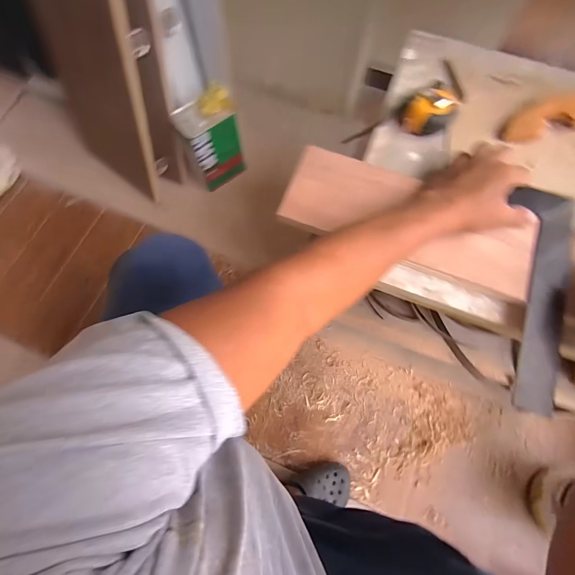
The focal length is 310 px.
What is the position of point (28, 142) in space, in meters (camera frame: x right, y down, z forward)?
(-0.849, -0.477, 1.025)

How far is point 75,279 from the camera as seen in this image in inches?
38.22

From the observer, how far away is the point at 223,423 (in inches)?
6.83

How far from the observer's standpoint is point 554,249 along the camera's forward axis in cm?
41.8

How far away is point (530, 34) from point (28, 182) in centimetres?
135.3

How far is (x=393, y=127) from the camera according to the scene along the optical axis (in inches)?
19.46

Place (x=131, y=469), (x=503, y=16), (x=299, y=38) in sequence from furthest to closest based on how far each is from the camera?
1. (x=299, y=38)
2. (x=503, y=16)
3. (x=131, y=469)

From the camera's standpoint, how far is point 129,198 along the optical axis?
109.9cm

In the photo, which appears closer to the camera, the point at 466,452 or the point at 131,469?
the point at 131,469

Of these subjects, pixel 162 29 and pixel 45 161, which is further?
pixel 45 161

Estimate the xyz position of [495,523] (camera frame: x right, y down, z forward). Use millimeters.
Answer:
(494, 560, 743)

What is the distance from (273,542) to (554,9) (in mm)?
891

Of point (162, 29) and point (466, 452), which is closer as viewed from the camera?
point (162, 29)

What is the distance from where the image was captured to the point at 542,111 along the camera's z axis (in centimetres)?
49.0

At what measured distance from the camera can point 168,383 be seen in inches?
6.17

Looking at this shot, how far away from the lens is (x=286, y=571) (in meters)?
0.258

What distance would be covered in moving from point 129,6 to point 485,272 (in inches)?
32.68

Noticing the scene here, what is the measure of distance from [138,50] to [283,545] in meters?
0.912

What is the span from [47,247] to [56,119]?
0.456m

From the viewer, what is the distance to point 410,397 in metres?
0.827

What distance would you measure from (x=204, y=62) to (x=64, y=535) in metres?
1.129

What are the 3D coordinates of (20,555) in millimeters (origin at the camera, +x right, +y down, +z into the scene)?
(-78, 79, 92)

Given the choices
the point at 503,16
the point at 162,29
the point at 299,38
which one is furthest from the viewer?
the point at 299,38
